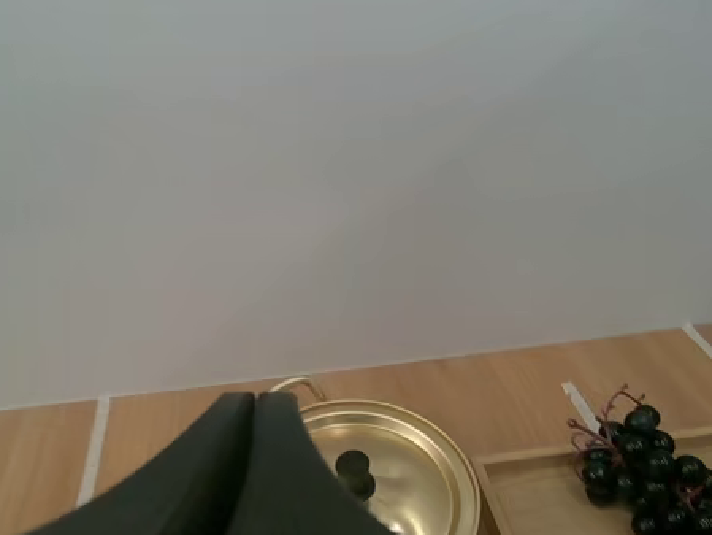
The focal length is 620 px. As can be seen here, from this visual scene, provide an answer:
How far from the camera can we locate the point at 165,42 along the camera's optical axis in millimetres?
472

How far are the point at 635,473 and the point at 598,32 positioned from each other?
14.34 inches

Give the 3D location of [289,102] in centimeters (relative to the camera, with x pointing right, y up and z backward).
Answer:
(-5.5, 13.7, -50.8)

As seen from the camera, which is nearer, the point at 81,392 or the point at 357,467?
the point at 357,467

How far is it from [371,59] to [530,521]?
398mm

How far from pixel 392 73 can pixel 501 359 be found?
0.322 meters

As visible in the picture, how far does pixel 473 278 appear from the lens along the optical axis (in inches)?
23.70

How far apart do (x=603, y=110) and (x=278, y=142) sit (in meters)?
0.289

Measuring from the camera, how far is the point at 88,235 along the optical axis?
20.91 inches

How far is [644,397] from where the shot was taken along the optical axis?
0.620 m

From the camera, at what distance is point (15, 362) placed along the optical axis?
572 millimetres

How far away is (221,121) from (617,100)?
13.67 inches

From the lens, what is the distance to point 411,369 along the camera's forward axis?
0.645m

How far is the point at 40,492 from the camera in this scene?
524 mm

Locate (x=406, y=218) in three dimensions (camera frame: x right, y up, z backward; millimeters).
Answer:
(46, 45, -568)

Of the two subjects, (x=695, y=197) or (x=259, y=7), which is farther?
(x=695, y=197)

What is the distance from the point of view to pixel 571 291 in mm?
624

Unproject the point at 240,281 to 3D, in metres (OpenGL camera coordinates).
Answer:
(-0.108, -0.013, -0.569)

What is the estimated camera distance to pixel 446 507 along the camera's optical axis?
19.31 inches

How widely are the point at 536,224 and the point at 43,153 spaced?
1.451 feet

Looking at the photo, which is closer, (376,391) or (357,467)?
(357,467)
